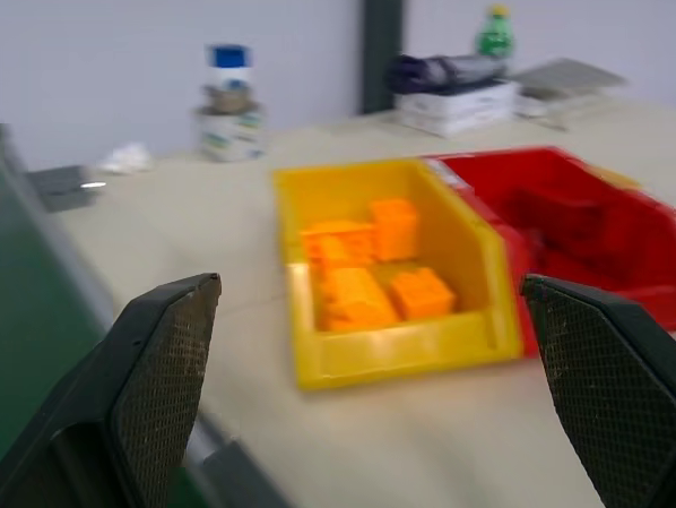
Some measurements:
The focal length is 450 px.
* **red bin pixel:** [586, 234]
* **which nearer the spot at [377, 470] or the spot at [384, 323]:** the spot at [377, 470]
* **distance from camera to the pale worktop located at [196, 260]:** 37.2 centimetres
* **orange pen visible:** 0
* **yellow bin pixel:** [398, 351]
